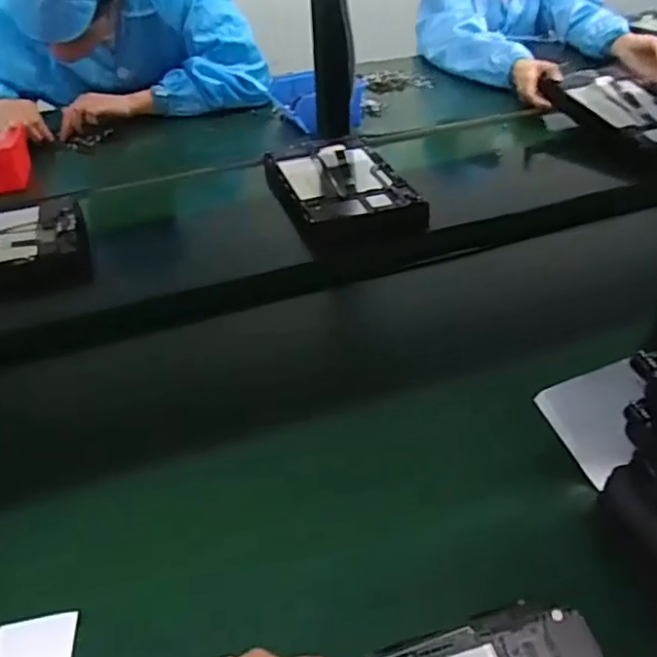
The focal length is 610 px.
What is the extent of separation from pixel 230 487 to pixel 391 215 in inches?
16.29

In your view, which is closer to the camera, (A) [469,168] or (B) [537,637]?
(B) [537,637]

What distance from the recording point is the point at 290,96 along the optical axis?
1039mm

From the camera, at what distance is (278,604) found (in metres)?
0.459

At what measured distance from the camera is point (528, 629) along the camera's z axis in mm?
281

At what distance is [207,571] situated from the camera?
1.500 ft

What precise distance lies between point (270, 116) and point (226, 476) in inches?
29.59

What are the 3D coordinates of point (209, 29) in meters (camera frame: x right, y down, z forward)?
(-0.202, -0.505, 1.030)

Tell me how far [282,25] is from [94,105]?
117.3cm

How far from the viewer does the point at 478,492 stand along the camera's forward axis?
479 mm

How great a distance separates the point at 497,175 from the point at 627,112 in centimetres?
47.7

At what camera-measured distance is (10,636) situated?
0.380 metres

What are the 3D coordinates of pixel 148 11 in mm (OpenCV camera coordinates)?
(-305, -537, 1032)

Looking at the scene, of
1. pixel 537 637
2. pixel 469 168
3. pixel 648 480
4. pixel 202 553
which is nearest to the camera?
pixel 537 637

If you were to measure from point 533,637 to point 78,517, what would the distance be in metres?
0.349

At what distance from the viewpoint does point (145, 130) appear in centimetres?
104.4

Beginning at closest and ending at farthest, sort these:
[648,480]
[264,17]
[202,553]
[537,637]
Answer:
[537,637] < [648,480] < [202,553] < [264,17]

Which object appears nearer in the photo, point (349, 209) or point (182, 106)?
point (349, 209)

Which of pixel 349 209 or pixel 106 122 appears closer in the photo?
pixel 349 209

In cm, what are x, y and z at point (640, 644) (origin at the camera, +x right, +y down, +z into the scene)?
(18.7, 18.9, 36.5)

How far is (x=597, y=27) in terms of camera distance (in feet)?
3.909

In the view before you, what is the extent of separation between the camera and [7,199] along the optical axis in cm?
87.5

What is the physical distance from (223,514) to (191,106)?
2.666 ft
